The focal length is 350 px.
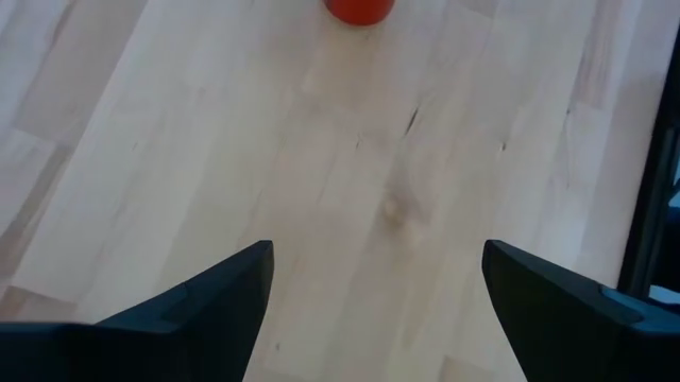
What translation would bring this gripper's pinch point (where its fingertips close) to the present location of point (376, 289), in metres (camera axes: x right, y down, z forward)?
(0.017, 0.058, 0.172)

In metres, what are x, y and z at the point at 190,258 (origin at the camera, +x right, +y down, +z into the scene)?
(-0.117, 0.049, 0.263)

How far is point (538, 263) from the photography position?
0.085 m

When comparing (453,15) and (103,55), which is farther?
(453,15)

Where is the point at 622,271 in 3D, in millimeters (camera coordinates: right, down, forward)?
(259, 71, 315)

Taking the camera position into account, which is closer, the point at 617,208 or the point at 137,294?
the point at 137,294

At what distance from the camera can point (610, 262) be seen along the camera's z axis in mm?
313

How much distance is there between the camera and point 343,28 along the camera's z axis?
296 mm

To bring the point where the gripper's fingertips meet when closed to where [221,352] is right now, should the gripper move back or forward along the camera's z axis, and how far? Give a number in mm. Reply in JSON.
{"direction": "back", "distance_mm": 36}

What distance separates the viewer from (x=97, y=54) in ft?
0.874

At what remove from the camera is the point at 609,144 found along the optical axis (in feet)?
1.062

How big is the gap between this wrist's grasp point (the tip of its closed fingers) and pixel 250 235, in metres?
0.182

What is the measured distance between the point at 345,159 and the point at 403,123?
60 mm

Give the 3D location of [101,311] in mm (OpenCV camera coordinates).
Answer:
(-179, 87, 252)

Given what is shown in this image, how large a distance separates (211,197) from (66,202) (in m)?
0.105

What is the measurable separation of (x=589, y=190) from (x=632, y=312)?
1.020 feet

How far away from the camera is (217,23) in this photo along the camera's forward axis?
28.2 cm

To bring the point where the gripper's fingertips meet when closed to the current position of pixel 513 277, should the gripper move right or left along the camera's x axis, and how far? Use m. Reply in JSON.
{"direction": "right", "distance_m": 0.034}

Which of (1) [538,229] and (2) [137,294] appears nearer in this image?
(2) [137,294]

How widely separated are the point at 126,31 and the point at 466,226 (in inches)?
12.67

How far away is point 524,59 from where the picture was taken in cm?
31.8

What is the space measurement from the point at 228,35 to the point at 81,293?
229 millimetres

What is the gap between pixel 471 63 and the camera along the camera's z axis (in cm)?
31.0

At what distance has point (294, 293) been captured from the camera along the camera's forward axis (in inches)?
10.70

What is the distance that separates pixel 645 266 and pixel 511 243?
0.134 m
